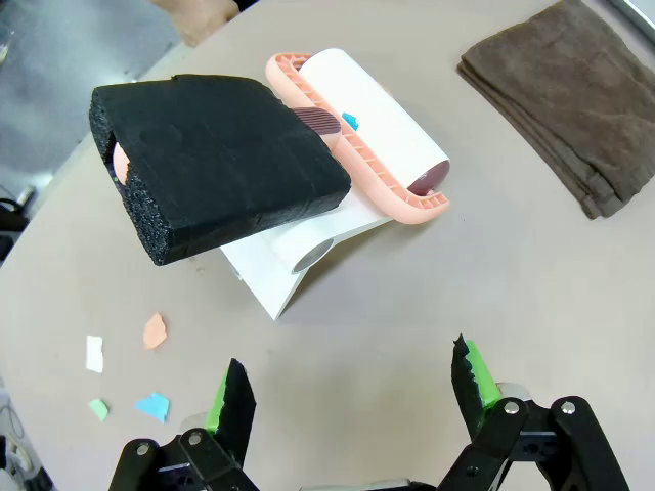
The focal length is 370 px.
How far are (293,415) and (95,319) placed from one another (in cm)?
18.8

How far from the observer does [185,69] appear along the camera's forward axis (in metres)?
0.28

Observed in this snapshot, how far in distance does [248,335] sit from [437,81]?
0.23m

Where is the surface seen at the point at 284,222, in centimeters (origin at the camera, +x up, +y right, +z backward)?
(1.6, -1.9, -13.7)

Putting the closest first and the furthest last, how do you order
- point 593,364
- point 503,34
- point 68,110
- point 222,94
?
point 222,94, point 593,364, point 503,34, point 68,110

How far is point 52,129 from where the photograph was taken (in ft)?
3.25

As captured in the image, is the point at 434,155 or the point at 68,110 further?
the point at 68,110

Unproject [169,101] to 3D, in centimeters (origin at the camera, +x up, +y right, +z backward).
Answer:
(6.1, -6.2, -11.9)

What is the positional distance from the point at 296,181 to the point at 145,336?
205 millimetres

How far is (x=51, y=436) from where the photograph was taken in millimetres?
268

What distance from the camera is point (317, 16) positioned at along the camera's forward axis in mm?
269

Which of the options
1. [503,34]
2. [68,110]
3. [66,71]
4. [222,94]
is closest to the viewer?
[222,94]

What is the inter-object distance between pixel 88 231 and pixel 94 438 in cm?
18.8

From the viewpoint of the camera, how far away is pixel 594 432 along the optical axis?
0.07 meters

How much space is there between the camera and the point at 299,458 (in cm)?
23.5

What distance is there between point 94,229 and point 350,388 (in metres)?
0.25

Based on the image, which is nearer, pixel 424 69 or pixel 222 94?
pixel 222 94

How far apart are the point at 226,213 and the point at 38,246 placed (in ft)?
1.06

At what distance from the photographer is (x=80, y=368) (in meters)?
0.27

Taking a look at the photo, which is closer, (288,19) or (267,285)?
(267,285)

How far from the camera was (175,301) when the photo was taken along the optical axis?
0.849ft

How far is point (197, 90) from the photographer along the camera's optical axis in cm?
13.0

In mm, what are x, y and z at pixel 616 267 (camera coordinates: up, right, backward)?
(-2, 206, -216)
